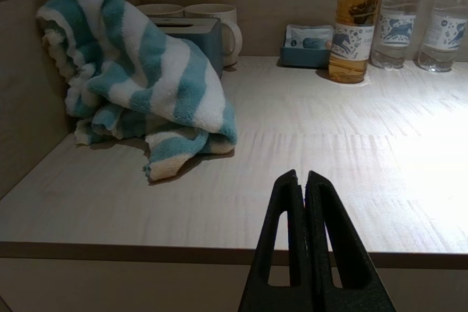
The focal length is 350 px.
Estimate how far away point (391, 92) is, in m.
0.558
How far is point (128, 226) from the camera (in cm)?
30.2
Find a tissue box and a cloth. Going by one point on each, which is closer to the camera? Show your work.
Tissue box: at (194, 33), depth ≈ 47.5 cm
Cloth: at (141, 90), depth ≈ 38.4 cm
Comparison: 38.4 < 47.5
Closer: cloth
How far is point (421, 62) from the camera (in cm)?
65.8
